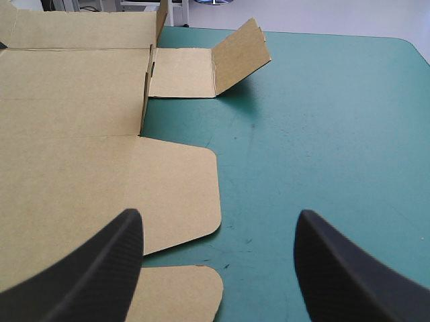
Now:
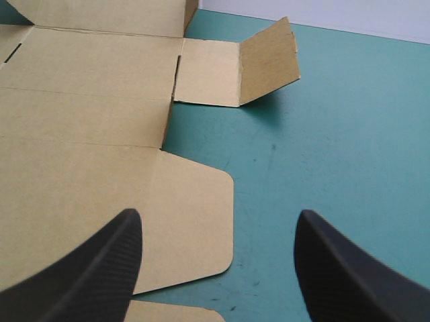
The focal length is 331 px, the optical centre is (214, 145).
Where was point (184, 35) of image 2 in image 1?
[157, 45]
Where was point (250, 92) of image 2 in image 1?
[225, 82]
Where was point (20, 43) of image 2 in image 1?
out of view
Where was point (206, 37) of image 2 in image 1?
[178, 46]
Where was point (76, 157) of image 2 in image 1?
[51, 150]
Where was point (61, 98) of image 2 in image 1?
[34, 103]
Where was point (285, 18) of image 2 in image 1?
[252, 19]
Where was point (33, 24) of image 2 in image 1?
[6, 47]
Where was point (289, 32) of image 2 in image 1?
[257, 28]
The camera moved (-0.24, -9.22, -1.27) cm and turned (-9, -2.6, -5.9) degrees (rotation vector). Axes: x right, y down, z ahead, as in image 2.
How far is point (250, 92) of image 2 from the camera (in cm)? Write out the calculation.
Same point in image 1: (225, 82)
Lens distortion: small
Without the rotation = (225, 82) rotated by (9, 2.6, 5.9) degrees = (250, 28)
Disparity in y = 28 − 92 = -64 px
Pixels from centre = 28 − 145 = -117 px
Depth = (focal length × move down − pixels from centre × move ahead) ÷ disparity = (331 × (-9.22) − (-117) × (-1.27)) ÷ (-64) = (-3051.82 − 148.59) ÷ (-64) = -3200.41 ÷ (-64) = 50.0 cm
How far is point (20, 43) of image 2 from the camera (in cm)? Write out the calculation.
Same point in image 1: out of view, so can't triangulate
Estimated depth ≈ 56.7 cm
